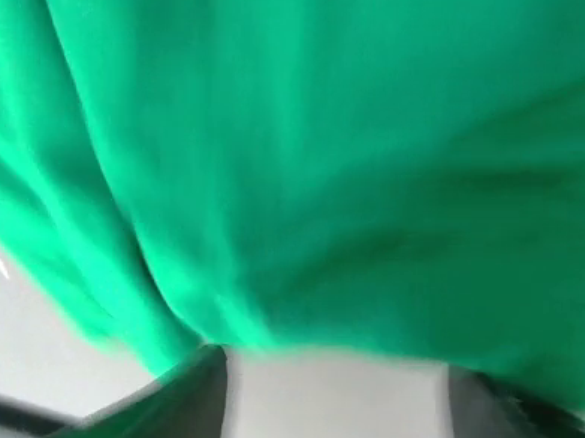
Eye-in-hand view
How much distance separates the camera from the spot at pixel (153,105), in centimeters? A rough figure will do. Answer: ~15 cm
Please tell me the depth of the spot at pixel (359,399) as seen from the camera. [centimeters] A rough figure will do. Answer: ~22 cm
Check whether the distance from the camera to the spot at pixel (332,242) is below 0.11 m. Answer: no
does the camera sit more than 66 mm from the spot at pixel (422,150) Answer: yes
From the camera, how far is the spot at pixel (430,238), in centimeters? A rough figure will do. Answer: ~14 cm
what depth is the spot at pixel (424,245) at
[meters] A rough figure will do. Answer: ~0.14 m
